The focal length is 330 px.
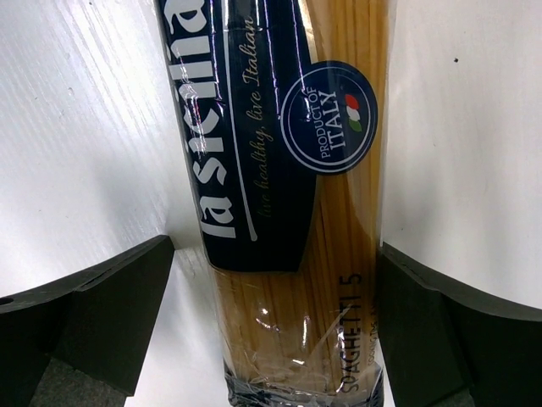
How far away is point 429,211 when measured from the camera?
14.2cm

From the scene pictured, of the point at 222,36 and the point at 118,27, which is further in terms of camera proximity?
the point at 118,27

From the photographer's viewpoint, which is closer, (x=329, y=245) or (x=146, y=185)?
(x=329, y=245)

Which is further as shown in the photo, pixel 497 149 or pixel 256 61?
pixel 497 149

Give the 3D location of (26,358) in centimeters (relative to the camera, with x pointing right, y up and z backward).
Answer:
(-5.1, -3.2, -6.7)

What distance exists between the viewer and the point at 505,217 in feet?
0.47

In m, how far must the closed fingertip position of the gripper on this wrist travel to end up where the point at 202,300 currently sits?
0.04

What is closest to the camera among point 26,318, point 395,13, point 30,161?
point 26,318

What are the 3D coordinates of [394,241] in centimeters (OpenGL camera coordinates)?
(5.1, -1.8, -14.8)

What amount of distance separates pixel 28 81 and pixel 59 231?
0.208 ft

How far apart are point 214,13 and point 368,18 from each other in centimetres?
4.1

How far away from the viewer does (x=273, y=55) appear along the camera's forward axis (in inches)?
3.51

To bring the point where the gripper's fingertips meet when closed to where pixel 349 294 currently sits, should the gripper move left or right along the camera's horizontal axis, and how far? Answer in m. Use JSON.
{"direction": "right", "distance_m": 0.030}

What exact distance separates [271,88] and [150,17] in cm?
6.0

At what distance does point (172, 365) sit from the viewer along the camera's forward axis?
0.583ft

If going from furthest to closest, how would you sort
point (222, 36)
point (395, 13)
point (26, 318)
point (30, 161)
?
point (30, 161) → point (395, 13) → point (222, 36) → point (26, 318)

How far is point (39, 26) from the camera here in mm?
118

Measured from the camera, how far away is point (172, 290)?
6.27 inches

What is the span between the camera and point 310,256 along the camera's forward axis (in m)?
0.11

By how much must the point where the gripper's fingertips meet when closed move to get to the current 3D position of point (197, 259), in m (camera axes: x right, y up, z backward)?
(-0.031, -0.008, -0.004)

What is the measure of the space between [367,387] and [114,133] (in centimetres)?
14.5

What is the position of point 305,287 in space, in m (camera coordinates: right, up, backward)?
(0.009, -0.029, -0.114)

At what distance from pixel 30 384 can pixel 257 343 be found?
0.07 meters

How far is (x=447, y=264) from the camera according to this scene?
15.2 centimetres

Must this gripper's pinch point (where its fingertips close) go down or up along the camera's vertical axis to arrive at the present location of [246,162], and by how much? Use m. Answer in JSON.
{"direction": "up", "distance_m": 0.031}

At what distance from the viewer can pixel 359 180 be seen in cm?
10.1

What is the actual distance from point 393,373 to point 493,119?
0.10 m
